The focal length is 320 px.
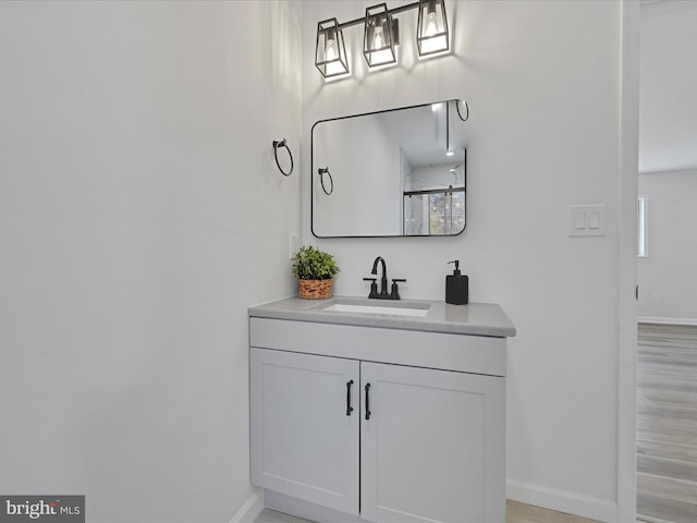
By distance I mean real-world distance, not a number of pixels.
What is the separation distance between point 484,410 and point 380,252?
0.92m

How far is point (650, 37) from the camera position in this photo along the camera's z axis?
7.06 feet

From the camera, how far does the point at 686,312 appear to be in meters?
5.27

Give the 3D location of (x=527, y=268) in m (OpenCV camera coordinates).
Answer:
(0.84, 0.03, 1.50)

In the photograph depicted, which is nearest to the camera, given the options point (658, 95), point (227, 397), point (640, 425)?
point (227, 397)

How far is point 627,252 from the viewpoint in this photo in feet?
4.45

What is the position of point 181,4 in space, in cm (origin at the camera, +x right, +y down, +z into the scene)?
(-56, -86, 108)

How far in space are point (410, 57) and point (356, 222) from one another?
0.90 m

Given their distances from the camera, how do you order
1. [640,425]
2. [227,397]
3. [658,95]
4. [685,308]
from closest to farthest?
1. [227,397]
2. [640,425]
3. [658,95]
4. [685,308]

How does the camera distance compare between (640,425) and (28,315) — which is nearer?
(28,315)

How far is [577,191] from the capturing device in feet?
4.68

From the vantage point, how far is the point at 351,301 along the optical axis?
5.65ft

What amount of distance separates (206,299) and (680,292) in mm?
7286

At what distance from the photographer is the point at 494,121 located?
154cm

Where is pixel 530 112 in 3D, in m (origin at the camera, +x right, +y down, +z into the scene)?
(0.84, -0.69, 1.49)

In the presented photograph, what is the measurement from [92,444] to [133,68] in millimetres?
1019

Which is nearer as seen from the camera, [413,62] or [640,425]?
[413,62]

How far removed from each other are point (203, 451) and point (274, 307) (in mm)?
586

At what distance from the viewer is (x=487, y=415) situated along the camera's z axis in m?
1.08

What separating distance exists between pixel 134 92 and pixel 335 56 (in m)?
1.18

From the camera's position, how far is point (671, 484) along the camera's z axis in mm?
1570

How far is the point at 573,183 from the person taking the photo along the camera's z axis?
143 cm
